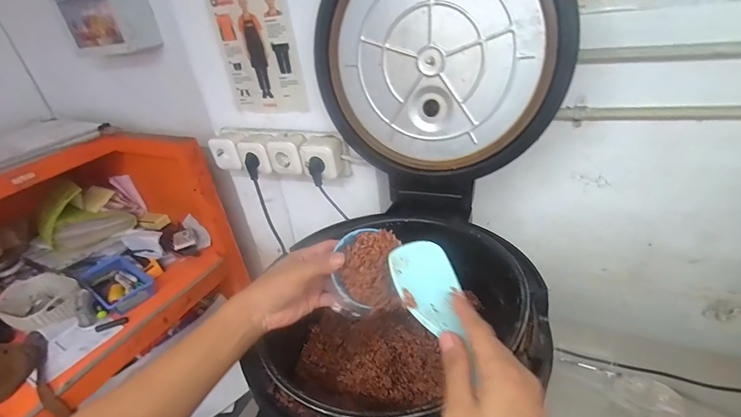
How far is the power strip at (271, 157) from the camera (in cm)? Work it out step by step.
Edge pixels: (208, 146), (344, 159)
Real span ≈ 32.2 cm
Span in the image = √((344 − 208)² + (159 − 146)²) = 137 px
Focal length ≈ 370 px
Distance from the camera = focal length × real span ÷ span in the image = 370 × 32.2 ÷ 137 = 87.0 cm
